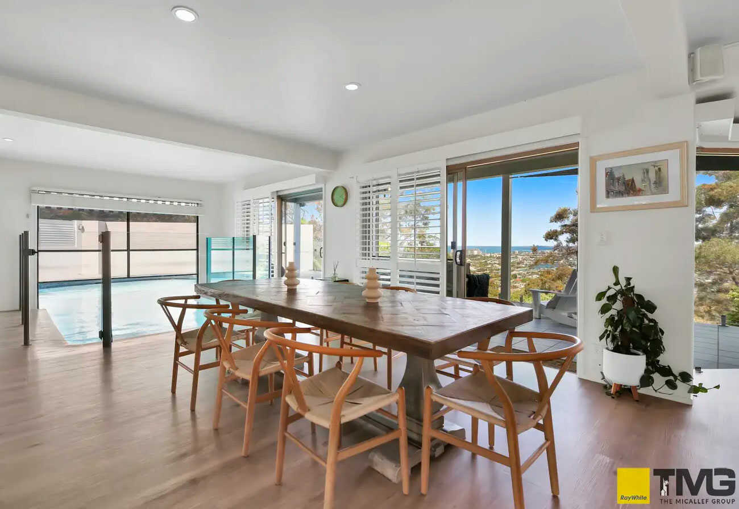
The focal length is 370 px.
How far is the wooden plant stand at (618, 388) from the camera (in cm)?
260.7
